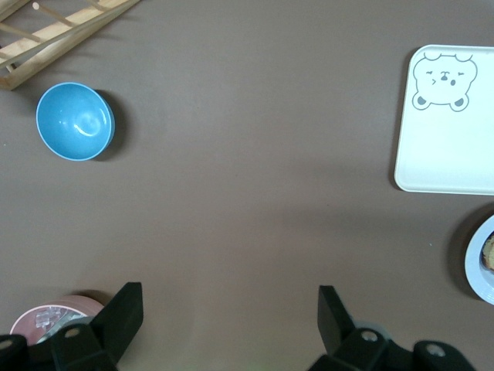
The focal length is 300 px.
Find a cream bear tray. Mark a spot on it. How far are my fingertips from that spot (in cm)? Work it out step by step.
Where the fingertips would meet: pixel (230, 302), depth ≈ 16.4 cm
Cream bear tray: pixel (444, 156), depth ≈ 57.2 cm
Ahead = object depth − fingertip depth = 57.2 − 16.4 = 40.8 cm
Right of the fingertips ≈ 38.7 cm
Down from the fingertips ≈ -12.5 cm
Distance = √(ahead² + right² + down²) = √(40.8² + 38.7² + (-12.5)²) = 57.6 cm
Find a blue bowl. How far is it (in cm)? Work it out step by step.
Location: (74, 119)
Edge pixels: (48, 147), (100, 95)
Apparent span = √((100 − 48)² + (147 − 95)²) = 74 px
Actual span ≈ 13.4 cm
Distance = focal length × actual span ÷ apparent span = 300 × 13.4 ÷ 74 = 54.3 cm
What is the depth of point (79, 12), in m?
0.500
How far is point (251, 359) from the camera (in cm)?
66.3
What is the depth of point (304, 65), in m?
0.548
